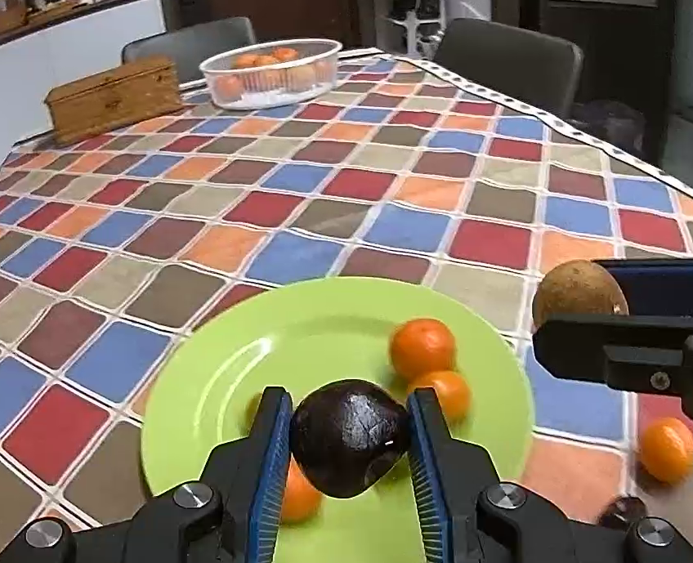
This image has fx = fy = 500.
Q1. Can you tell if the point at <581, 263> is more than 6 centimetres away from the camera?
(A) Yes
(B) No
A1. A

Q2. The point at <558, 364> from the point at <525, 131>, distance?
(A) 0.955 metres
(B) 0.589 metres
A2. B

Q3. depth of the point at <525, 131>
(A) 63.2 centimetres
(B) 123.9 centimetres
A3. A

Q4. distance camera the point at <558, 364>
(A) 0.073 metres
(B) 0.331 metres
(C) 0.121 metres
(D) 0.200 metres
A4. C

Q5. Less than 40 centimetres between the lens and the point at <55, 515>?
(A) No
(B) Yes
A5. B

